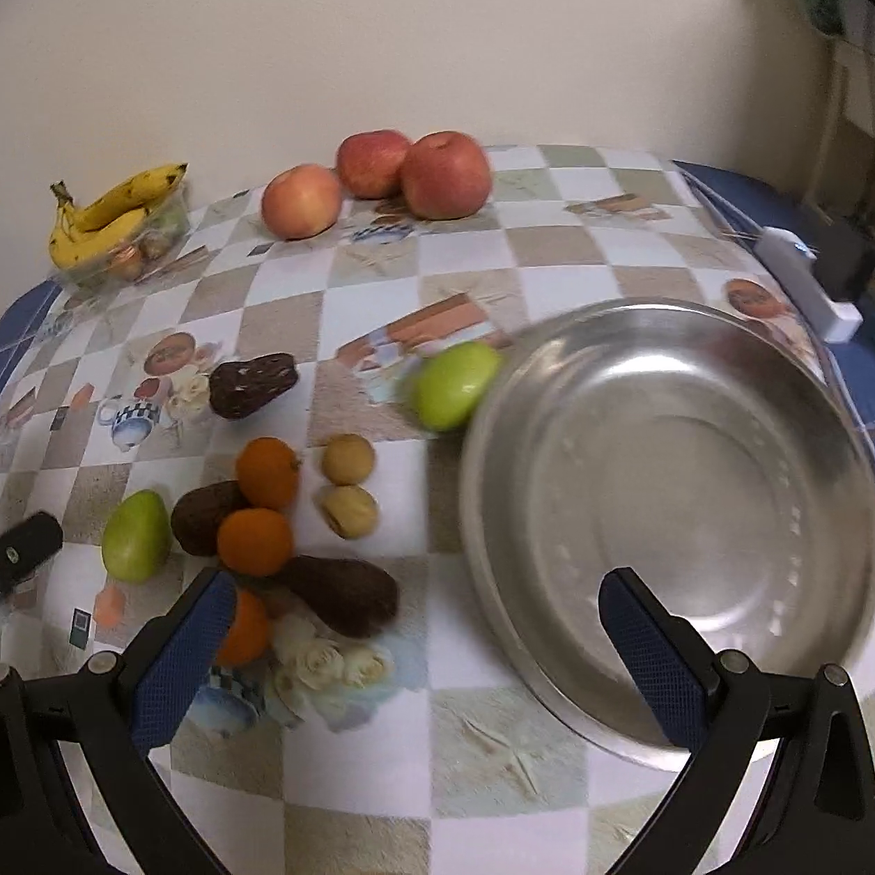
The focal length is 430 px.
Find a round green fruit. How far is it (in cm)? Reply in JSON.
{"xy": [454, 384], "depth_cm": 19.4}
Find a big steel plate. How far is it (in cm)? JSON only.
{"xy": [683, 520], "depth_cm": 17.7}
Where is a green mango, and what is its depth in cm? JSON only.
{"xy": [136, 538], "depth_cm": 18.1}
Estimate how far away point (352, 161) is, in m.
0.322
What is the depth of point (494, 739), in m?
0.144
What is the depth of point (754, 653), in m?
0.136
